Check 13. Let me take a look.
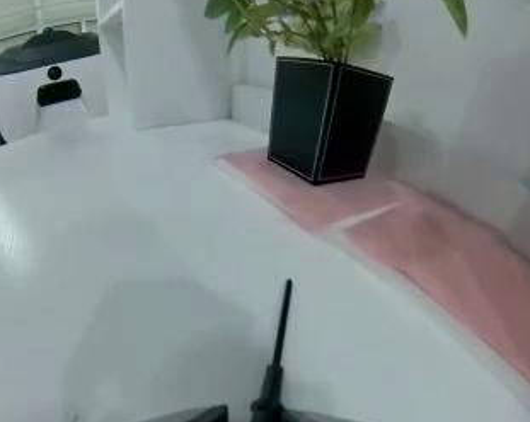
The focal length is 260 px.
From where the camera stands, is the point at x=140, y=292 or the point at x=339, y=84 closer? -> the point at x=140, y=292
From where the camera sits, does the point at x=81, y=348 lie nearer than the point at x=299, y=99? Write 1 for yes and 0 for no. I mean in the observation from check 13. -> 1
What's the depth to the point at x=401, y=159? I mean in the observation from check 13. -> 0.353 metres
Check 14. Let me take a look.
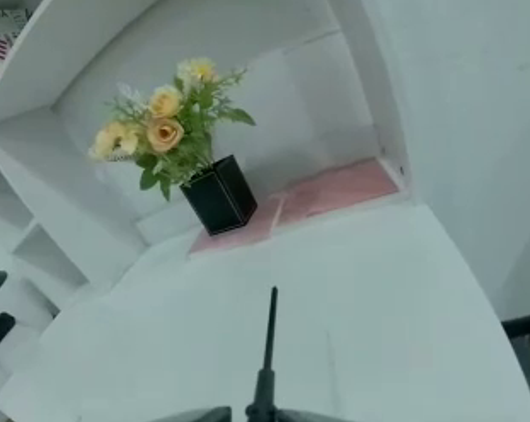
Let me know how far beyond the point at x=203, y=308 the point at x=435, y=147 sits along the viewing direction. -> 0.160 metres
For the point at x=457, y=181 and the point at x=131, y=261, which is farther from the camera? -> the point at x=131, y=261
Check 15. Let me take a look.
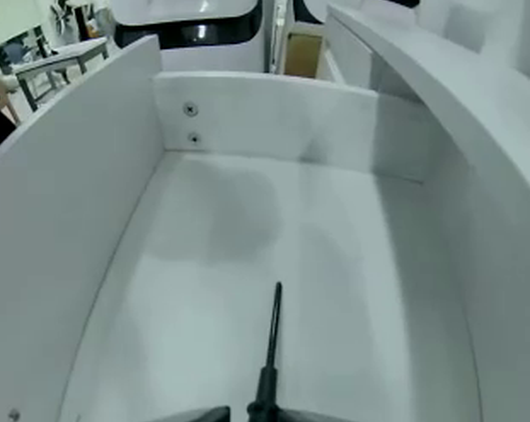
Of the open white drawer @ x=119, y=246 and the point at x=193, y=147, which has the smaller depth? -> the open white drawer @ x=119, y=246
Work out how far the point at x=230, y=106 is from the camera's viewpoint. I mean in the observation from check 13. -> 0.630 metres
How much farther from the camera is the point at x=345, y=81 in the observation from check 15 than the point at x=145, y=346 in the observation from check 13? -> 0.217 metres
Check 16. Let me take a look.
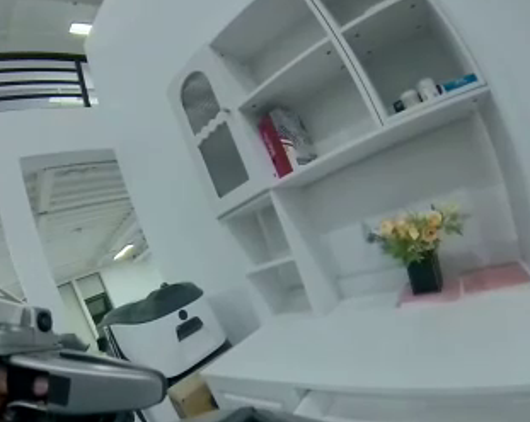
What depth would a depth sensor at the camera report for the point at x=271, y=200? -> 1.022 metres
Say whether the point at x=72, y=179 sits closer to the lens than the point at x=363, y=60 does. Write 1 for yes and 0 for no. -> 0
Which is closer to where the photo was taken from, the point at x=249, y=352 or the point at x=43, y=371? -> the point at x=43, y=371
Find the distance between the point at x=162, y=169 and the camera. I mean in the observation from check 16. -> 1.685 metres
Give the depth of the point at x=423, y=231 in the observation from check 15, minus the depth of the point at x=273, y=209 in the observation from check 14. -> -0.282 metres
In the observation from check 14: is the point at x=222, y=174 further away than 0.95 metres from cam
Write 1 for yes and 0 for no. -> 0
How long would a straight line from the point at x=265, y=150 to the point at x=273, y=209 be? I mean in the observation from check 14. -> 0.168 metres
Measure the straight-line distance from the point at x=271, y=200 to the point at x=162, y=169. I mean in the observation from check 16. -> 0.993 metres
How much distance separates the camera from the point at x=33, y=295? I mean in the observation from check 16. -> 1.243 metres
